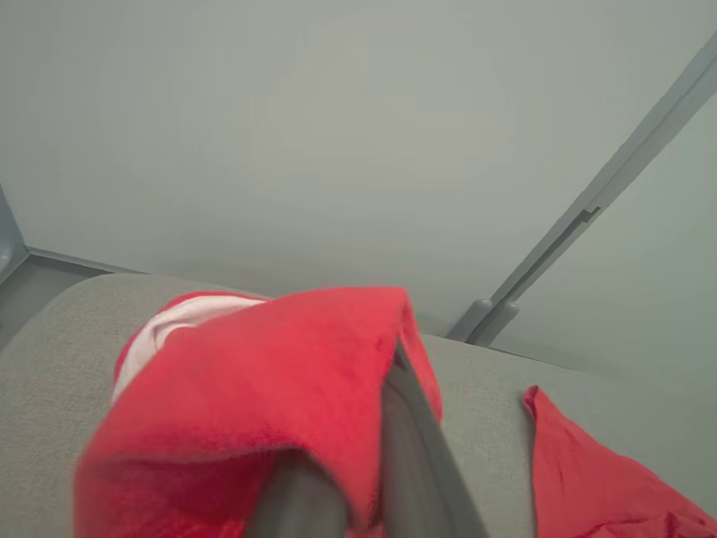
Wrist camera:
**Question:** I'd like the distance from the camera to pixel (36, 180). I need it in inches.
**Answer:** 23.2

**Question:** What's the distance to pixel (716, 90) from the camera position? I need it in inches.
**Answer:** 19.1

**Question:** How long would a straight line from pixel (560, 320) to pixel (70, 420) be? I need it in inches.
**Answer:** 34.1

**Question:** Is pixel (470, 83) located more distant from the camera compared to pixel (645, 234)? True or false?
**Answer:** false

